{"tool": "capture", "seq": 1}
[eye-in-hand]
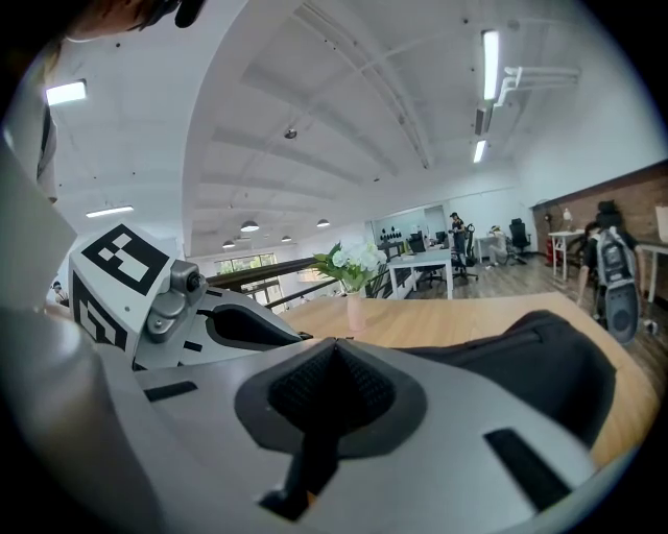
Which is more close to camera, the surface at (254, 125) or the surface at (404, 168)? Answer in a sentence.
Of the surface at (254, 125) and the surface at (404, 168), the one in front from the camera's view is the surface at (254, 125).

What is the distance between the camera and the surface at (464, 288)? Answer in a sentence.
In this image, the depth of the surface at (464, 288) is roughly 2.34 m.

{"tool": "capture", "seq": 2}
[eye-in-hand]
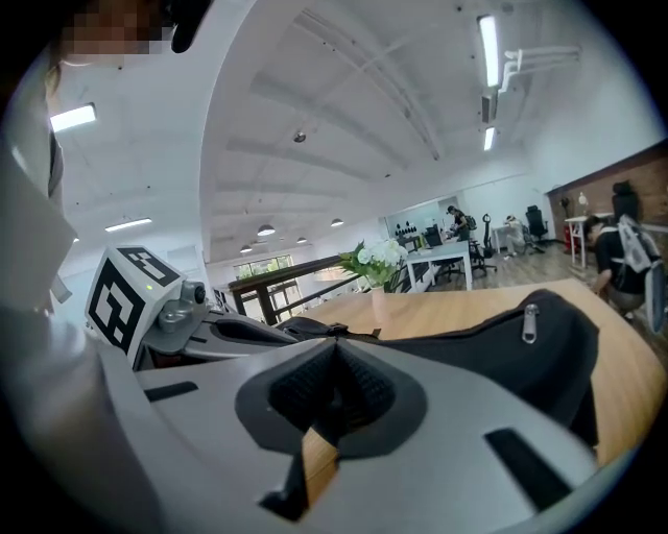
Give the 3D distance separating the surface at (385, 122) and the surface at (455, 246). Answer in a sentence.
The actual distance between the surface at (385, 122) and the surface at (455, 246) is close to 3.01 m.

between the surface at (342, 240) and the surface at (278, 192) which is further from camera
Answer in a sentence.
From the camera's viewpoint, the farther of the surface at (342, 240) and the surface at (278, 192) is the surface at (342, 240).

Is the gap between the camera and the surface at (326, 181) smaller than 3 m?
no

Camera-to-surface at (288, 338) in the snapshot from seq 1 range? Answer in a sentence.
The camera is separated from the surface at (288, 338) in the snapshot from seq 1 by 0.14 m.

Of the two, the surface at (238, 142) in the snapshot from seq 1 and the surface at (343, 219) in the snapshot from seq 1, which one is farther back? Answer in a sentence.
Comparing the surface at (238, 142) in the snapshot from seq 1 with the surface at (343, 219) in the snapshot from seq 1, the object at greater depth is the surface at (343, 219) in the snapshot from seq 1.

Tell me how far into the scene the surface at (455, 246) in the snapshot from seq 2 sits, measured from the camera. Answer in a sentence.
By my estimate, the surface at (455, 246) in the snapshot from seq 2 is 1.94 m from the camera.

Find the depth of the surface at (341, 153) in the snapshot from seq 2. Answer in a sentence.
The surface at (341, 153) in the snapshot from seq 2 appears at a camera distance of 3.72 m.

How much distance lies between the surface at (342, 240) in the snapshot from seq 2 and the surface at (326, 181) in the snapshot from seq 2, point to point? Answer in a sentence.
The distance from the surface at (342, 240) in the snapshot from seq 2 to the surface at (326, 181) in the snapshot from seq 2 is 2.44 m.

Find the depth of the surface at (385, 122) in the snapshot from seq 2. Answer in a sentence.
The surface at (385, 122) in the snapshot from seq 2 lies at roughly 2.68 m from the camera.

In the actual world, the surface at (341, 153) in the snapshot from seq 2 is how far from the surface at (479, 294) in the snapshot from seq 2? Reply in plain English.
Straight-line distance, the surface at (341, 153) in the snapshot from seq 2 to the surface at (479, 294) in the snapshot from seq 2: 4.49 m.

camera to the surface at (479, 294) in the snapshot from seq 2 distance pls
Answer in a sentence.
The estimated depth of the surface at (479, 294) in the snapshot from seq 2 from the camera is 0.46 m.

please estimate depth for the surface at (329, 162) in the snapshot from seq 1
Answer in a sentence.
The surface at (329, 162) in the snapshot from seq 1 appears at a camera distance of 4.09 m.

